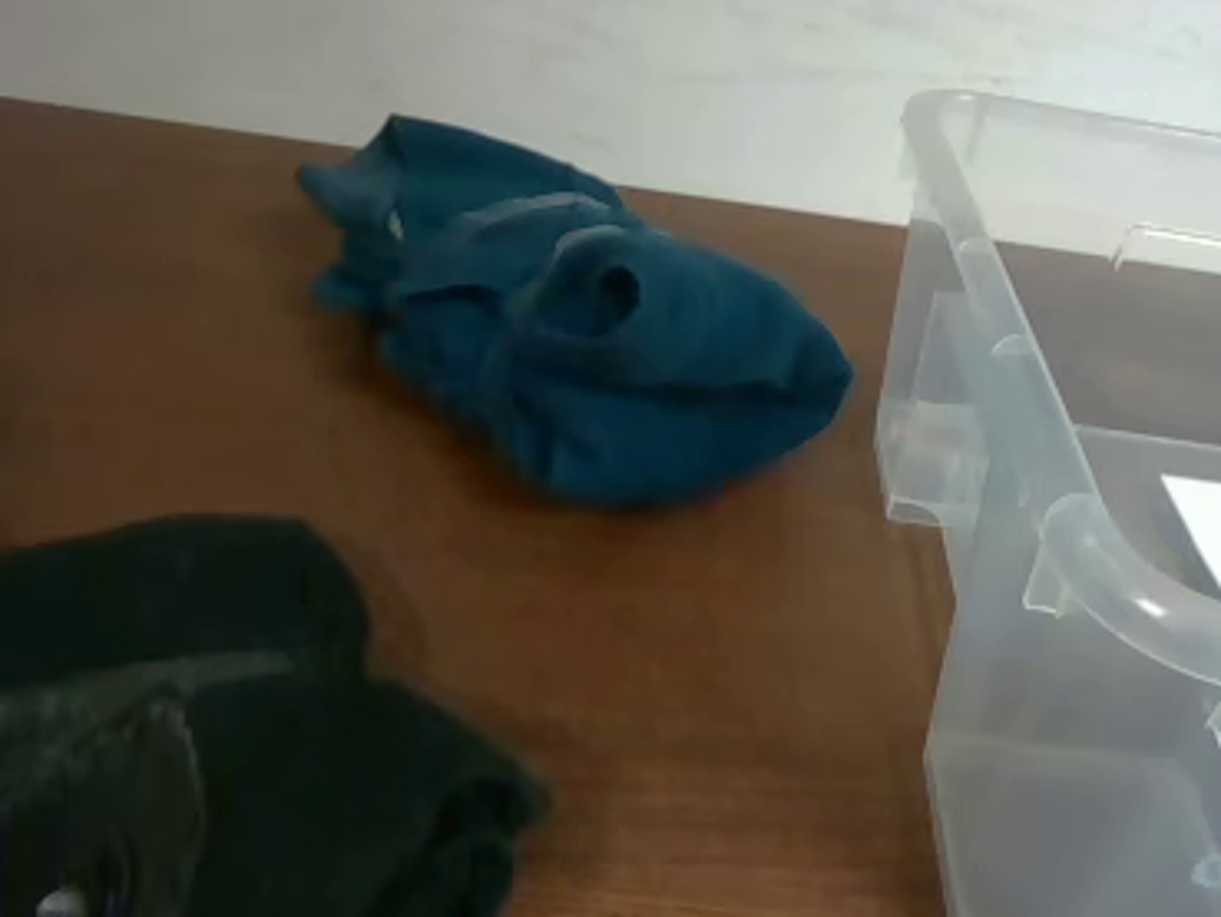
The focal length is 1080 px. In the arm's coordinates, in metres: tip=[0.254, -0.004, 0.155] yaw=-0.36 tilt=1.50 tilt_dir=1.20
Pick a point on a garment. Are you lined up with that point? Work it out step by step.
Garment: at (640, 365)
Spot straight below the gripper: below the picture
Offset right in the picture ≈ -0.012 m
Offset up in the picture ≈ 0.244 m
Picture right, in the arm's axes = (cos(yaw), sin(yaw)) = (cos(-0.36), sin(-0.36)) = (0.936, -0.352)
Picture up, in the arm's axes = (-sin(yaw), cos(yaw)) = (0.352, 0.936)
Move = offset right × picture right + offset up × picture up = -0.012 × (0.936, -0.352) + 0.244 × (0.352, 0.936) = (0.075, 0.233) m
New position = tip + move = (0.254, -0.004) + (0.075, 0.233) = (0.329, 0.229) m
Distance to move = √(0.075² + 0.233²) = 0.245 m
Lined up (within 0.02 m)? 0.245 ≥ 0.02, so no
